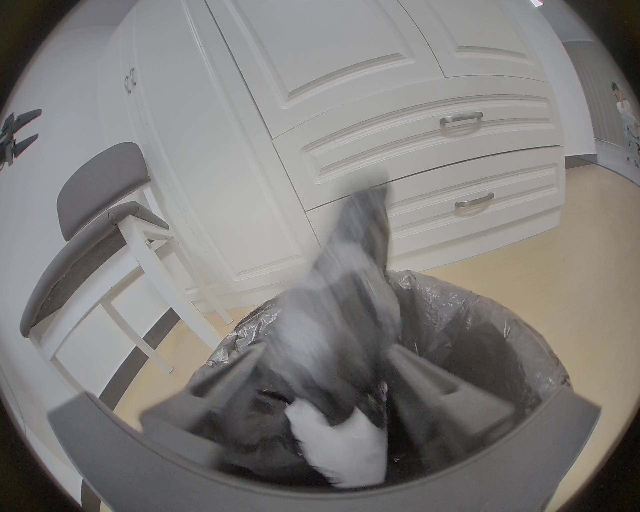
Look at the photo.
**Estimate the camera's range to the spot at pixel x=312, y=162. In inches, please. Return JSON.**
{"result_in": 14}

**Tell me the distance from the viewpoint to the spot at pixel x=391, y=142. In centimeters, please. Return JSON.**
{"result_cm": 29}

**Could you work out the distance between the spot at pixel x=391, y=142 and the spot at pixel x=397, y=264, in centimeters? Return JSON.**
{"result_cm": 30}

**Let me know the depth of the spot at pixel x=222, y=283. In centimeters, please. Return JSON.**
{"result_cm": 61}

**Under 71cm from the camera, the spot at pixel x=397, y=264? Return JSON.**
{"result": true}

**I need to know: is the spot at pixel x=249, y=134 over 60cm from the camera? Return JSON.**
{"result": false}

